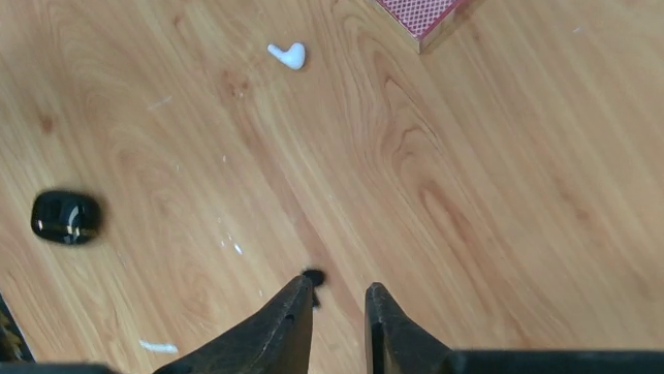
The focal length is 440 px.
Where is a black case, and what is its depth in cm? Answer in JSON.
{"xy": [65, 217], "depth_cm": 34.4}
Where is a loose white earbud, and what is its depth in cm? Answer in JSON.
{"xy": [286, 55], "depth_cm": 32.7}
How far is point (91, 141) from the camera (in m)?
0.36
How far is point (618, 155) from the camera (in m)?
0.30
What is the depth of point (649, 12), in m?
0.29
